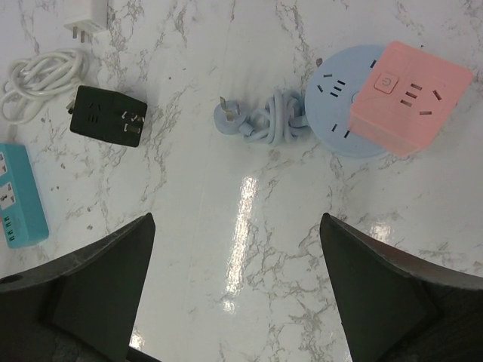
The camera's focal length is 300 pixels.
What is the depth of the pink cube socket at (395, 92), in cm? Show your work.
Physical span ≈ 5.8 cm
Opposite edges: (369, 77), (444, 121)
Apparent span = √((444 - 369)² + (121 - 77)²) = 87 px
Distance from the camera = focal length · physical span / apparent span = 300 · 5.8 / 87 = 20.0 cm
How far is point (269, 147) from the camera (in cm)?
32.8
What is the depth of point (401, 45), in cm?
20.5
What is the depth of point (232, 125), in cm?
31.8
